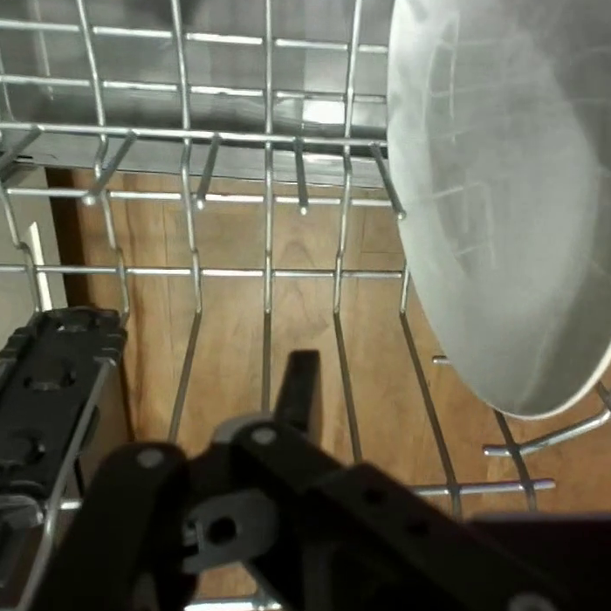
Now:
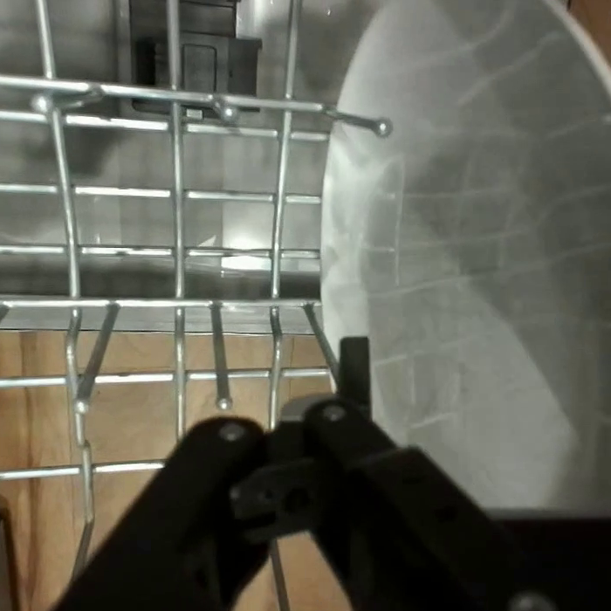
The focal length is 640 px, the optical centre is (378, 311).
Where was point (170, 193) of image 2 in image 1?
[262, 40]
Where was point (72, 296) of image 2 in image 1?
[185, 127]
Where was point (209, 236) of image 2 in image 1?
[294, 80]
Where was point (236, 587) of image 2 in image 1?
on the gripper
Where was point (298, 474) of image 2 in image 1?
on the gripper
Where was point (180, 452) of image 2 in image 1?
on the gripper
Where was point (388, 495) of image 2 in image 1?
on the gripper
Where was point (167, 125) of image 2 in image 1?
out of view
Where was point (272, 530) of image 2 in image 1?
on the gripper
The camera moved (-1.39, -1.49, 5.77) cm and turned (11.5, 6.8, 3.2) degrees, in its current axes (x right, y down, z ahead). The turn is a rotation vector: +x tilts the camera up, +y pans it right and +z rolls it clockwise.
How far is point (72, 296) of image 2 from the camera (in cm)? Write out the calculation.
Match in image 1: (185, 127)
Lens distortion: small
Without the rotation = (185, 127) rotated by (-11.5, -6.8, -3.2) degrees = (100, 268)
Parallax in x = 100 − 72 = 28 px
Pixels from centre = 100 − 378 = -278 px
Depth = (focal length × move right − pixels from centre × move ahead) / parallax = (640 × (-1.39) − (-278) × 5.77) / 28 = (-889.6 − (-1604.06)) / 28 = 714.46 / 28 = 25.5 cm
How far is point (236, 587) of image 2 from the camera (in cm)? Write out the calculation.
Match in image 1: it moves with the camera, so can't triangulate
Depth by eye ≈ 11.0 cm
